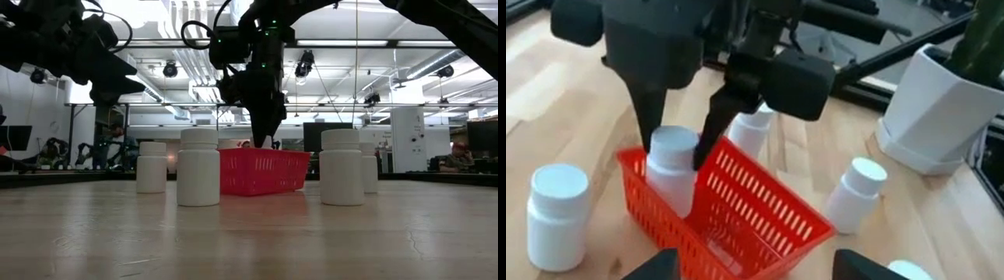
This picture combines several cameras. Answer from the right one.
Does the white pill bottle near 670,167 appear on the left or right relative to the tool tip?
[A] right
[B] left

B

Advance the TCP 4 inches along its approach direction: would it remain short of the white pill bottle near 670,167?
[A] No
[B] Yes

B

